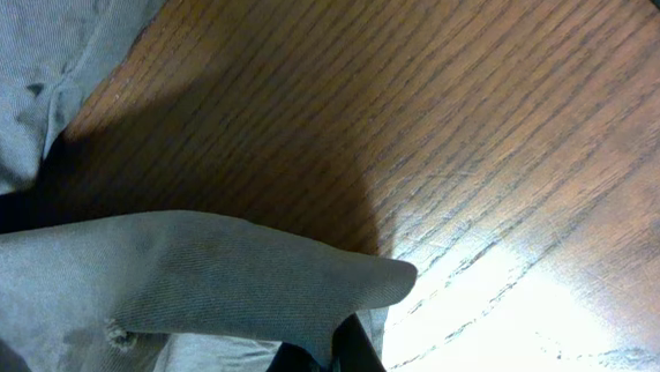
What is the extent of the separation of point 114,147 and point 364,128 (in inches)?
3.64

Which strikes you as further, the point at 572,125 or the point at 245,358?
the point at 245,358

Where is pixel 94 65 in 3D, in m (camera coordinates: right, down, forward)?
(-0.078, -0.040, 0.123)

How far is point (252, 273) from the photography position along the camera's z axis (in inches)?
3.72

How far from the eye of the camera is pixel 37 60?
112mm

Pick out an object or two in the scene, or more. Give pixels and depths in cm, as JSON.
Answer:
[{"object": "grey shorts", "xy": [170, 288], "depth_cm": 9.3}]

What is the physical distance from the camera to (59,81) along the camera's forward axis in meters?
0.12

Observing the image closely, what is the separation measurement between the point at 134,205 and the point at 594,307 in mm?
171

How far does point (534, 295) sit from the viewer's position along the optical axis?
130 millimetres

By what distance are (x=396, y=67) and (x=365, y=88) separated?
1.2 cm

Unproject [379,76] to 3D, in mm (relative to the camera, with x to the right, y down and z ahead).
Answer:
(16, -35, 121)

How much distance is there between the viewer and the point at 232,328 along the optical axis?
0.09 metres

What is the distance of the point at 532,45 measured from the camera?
11.4 centimetres

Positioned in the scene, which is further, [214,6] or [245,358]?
[245,358]

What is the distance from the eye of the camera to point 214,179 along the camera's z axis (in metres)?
0.14

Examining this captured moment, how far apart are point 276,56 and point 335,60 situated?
2.0cm

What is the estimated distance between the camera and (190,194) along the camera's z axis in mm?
138
